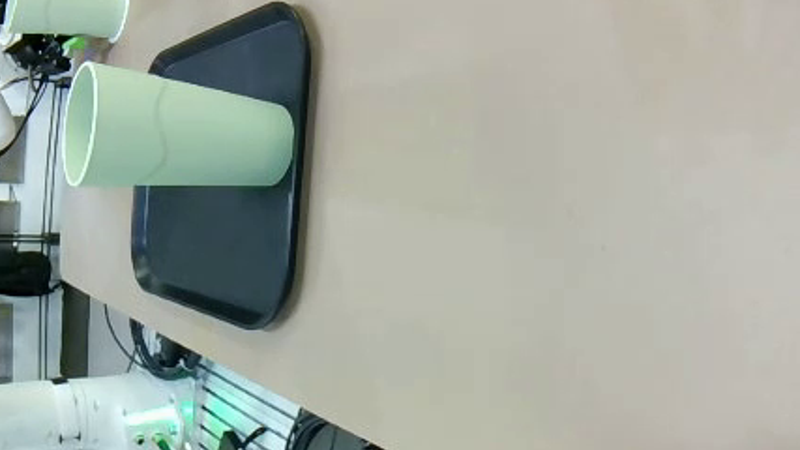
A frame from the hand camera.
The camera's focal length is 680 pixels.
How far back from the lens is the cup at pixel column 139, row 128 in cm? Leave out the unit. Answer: 42.1
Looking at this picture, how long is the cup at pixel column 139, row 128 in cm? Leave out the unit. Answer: 17.3
